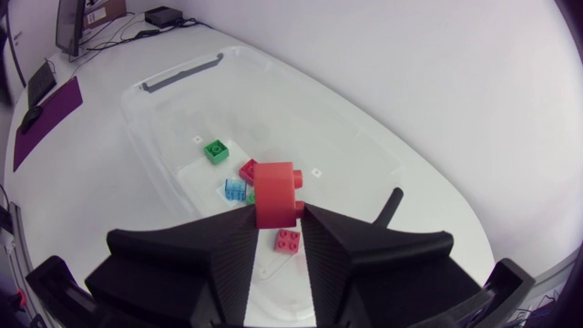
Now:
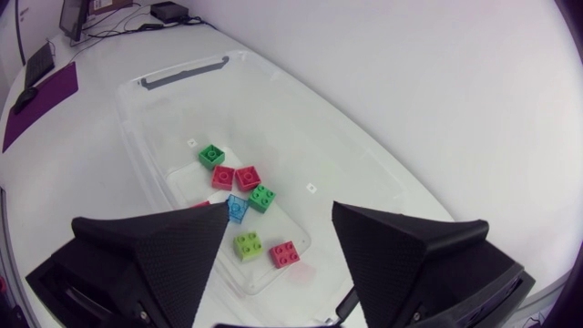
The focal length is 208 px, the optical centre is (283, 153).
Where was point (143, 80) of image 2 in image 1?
[144, 84]
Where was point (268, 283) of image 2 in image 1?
[279, 268]
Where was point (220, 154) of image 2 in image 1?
[224, 149]
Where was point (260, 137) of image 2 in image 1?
[261, 127]
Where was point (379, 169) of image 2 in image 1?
[375, 147]
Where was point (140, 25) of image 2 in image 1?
[137, 33]
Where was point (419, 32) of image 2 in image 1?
[409, 11]
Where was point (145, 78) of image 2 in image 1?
[146, 83]
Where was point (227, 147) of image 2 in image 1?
[231, 140]
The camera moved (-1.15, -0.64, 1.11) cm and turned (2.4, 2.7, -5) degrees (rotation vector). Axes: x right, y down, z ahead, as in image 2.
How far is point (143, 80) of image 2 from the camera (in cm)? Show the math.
In image 1: (144, 84)
Lens distortion: too large to triangulate
Estimated depth: about 17.9 cm
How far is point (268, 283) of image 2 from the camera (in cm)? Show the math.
In image 1: (279, 268)
Lens distortion: too large to triangulate
Estimated depth: about 24.9 cm
